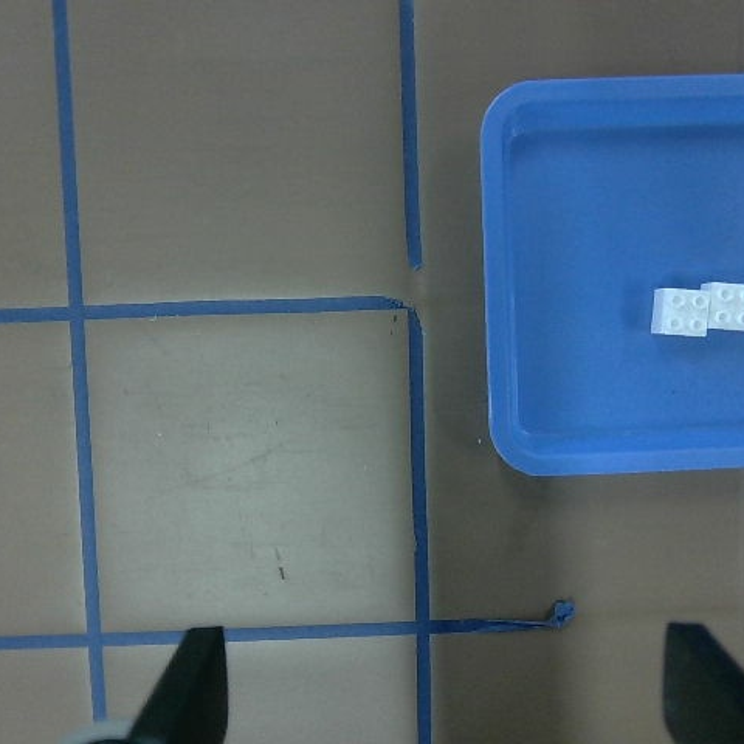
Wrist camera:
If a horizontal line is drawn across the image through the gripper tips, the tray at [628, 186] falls above it.
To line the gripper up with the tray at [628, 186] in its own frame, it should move 15.5 centimeters right and 15.3 centimeters up.
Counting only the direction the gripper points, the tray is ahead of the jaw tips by 36.7 centimeters.
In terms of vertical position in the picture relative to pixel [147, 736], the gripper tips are further up.
